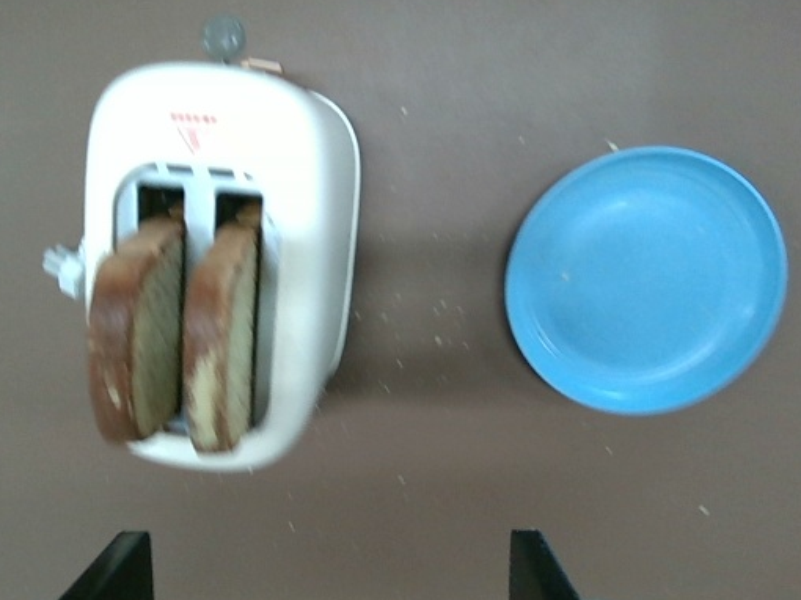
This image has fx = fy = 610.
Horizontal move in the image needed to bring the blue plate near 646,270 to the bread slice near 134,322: left.
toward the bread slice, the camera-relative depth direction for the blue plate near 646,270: closer
